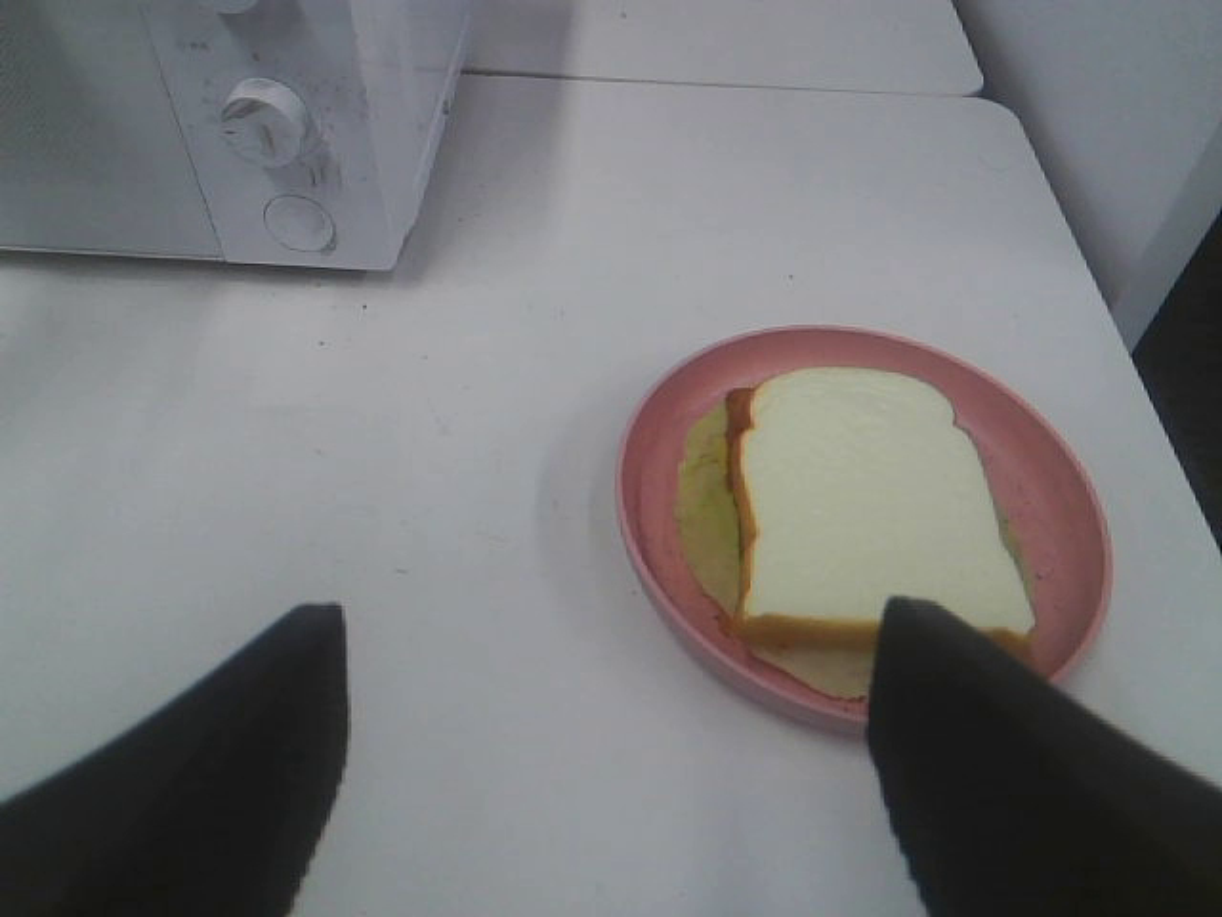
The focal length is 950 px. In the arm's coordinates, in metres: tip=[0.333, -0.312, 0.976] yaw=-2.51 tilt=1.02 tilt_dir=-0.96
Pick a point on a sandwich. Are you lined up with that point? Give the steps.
Sandwich: at (860, 501)
Going straight down, the gripper lands: below the picture
Offset right in the picture ~ 0.113 m
Offset up in the picture ~ 0.158 m
Picture right, in the arm's axes = (cos(yaw), sin(yaw)) = (cos(-2.51), sin(-2.51)) = (-0.807, -0.590)
Picture up, in the arm's axes = (-sin(yaw), cos(yaw)) = (0.590, -0.807)
Move = offset right * picture right + offset up * picture up = 0.113 * (-0.807, -0.590) + 0.158 * (0.590, -0.807) = (0.002, -0.194) m
Goal = tip + move = (0.333, -0.312) + (0.002, -0.194) = (0.335, -0.506) m
Distance to move = sqrt(0.002**2 + (-0.194)**2) = 0.194 m
Lined up (within 0.02 m)? 0.194 >= 0.02, so no
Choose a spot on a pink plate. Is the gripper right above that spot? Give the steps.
Pink plate: at (659, 545)
Going straight down, the gripper lands: below the picture
Offset right in the picture ~ 0.036 m
Offset up in the picture ~ 0.159 m
Picture right, in the arm's axes = (cos(yaw), sin(yaw)) = (cos(-2.51), sin(-2.51)) = (-0.807, -0.590)
Picture up, in the arm's axes = (-sin(yaw), cos(yaw)) = (0.590, -0.807)
Move = offset right * picture right + offset up * picture up = 0.036 * (-0.807, -0.590) + 0.159 * (0.590, -0.807) = (0.065, -0.150) m
Goal = tip + move = (0.333, -0.312) + (0.065, -0.150) = (0.398, -0.462) m
Distance to move = sqrt(0.065**2 + (-0.150)**2) = 0.163 m
Lined up (within 0.02 m)? 0.163 >= 0.02, so no
